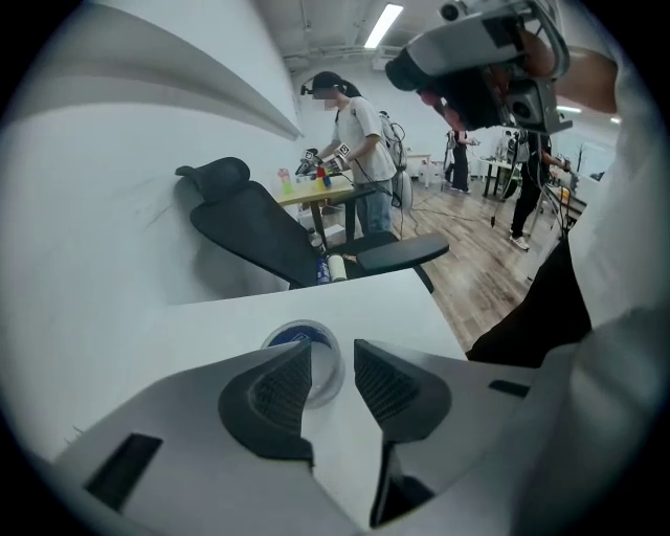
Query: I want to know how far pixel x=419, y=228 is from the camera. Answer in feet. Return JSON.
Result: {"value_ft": 5.9}
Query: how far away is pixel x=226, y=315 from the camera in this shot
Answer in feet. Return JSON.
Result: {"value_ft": 0.8}
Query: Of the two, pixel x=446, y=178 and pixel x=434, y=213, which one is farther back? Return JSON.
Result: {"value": "pixel x=446, y=178"}
